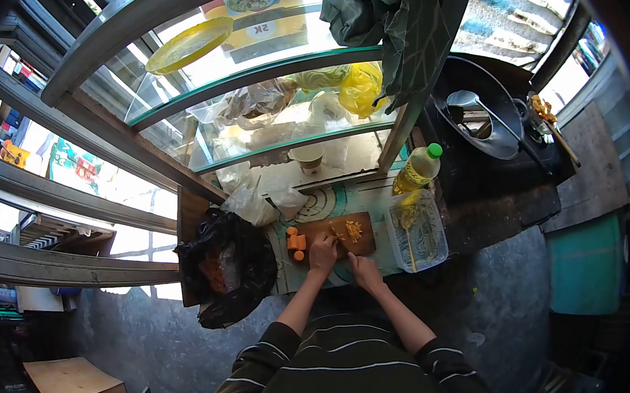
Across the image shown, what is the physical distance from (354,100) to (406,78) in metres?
0.232

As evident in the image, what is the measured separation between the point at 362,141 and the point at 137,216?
0.620 meters

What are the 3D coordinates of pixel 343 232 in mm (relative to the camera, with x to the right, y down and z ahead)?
(77, 96, 601)

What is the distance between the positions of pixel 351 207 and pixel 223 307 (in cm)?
41.7

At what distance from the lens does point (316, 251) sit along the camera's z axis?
527 mm

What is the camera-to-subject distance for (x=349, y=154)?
650mm

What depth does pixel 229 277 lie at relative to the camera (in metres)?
0.474

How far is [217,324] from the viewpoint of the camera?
0.430 m

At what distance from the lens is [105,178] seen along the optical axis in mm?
1580

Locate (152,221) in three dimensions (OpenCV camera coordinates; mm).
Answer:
(-377, 54, 437)

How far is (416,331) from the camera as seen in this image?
1.110ft

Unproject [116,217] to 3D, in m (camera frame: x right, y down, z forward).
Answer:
(-0.428, 0.039, 0.358)

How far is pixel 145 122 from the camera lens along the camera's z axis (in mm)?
256

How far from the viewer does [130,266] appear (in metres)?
0.334

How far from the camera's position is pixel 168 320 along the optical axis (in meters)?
1.246

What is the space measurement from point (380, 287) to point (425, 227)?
0.782ft

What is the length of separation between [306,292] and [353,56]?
434mm
